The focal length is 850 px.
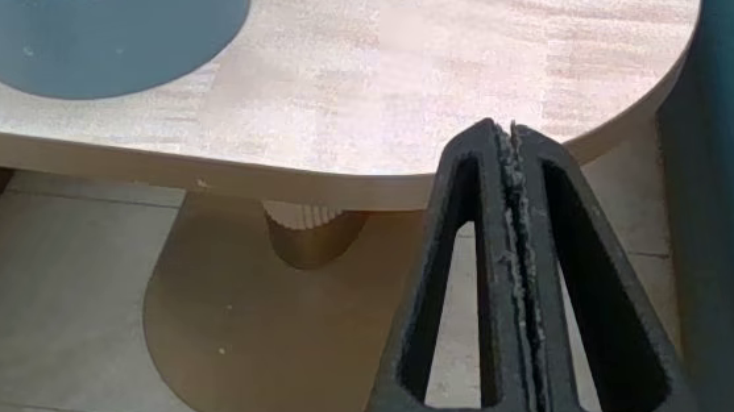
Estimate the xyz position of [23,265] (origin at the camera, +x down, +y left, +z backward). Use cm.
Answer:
(8.0, 46.6, -118.8)

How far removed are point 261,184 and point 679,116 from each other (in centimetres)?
73.6

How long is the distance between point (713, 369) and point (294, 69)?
1.829 ft

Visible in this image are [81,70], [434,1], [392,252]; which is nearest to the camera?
[81,70]

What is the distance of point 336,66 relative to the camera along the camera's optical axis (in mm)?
347

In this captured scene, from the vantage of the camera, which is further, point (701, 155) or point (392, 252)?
point (392, 252)

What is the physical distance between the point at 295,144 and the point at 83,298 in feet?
2.989

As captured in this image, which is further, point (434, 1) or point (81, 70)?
point (434, 1)

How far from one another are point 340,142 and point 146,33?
3.29 inches

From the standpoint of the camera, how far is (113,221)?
48.42 inches

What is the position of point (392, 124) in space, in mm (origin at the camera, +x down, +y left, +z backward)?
(-31, -10, -325)

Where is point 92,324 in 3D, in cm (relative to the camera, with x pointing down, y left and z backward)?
(15.2, 35.2, -112.7)

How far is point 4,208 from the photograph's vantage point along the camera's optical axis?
125.4 cm

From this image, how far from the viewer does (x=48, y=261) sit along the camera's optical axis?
1190 mm

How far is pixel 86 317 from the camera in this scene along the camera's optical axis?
1.133 m

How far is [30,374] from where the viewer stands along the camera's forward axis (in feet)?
3.549

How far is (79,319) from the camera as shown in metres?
1.130

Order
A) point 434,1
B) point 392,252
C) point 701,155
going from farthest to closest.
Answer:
point 392,252 > point 701,155 > point 434,1

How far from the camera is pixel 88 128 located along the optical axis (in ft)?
1.075

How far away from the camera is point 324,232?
1.122 m

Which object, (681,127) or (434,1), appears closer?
(434,1)

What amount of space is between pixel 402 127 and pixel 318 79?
1.70 inches

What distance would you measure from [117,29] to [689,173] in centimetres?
71.2
